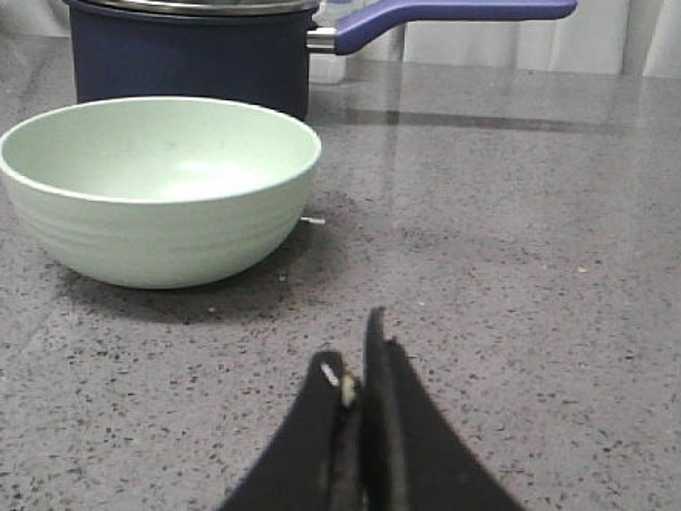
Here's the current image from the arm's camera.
Q: Say whether the spot at (536, 172) is located less than 20 centimetres from the camera that shot this.
Options: No | Yes
A: No
Q: The spot at (538, 453) and the spot at (510, 417): distance in cm?
A: 1.7 centimetres.
Q: Say which is nearer to the lens: the spot at (451, 203) or the spot at (538, 453).
Options: the spot at (538, 453) | the spot at (451, 203)
A: the spot at (538, 453)
Q: From where this photo was taken, how far away is the spot at (453, 312)?
Options: 20.6 centimetres | 31.9 centimetres | 13.2 centimetres
A: 31.9 centimetres
Q: which is nearer, the spot at (430, 470) or the spot at (510, 417)
Options: the spot at (430, 470) | the spot at (510, 417)
A: the spot at (430, 470)
